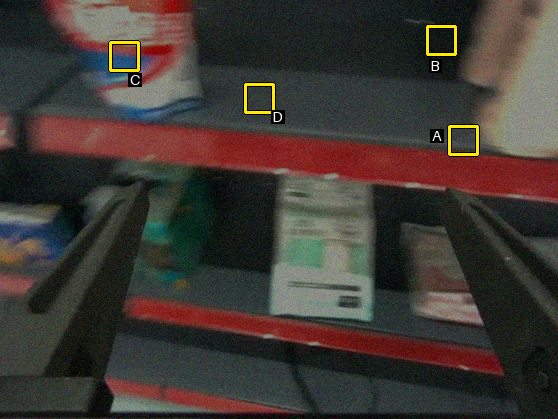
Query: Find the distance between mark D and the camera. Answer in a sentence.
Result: Mark D lies at roughly 44.0 cm from the camera.
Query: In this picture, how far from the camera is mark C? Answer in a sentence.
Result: The range from the camera to mark C is 36.8 cm.
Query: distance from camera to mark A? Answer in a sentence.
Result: The camera depth at mark A is 38.6 cm.
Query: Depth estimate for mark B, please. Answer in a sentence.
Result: Mark B is at a depth of 54.7 cm.
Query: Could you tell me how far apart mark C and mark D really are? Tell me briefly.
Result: Straight-line distance, mark C to mark D: 14.9 cm.
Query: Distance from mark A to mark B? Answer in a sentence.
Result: The distance separating mark B and mark A is roughly 23.9 cm.
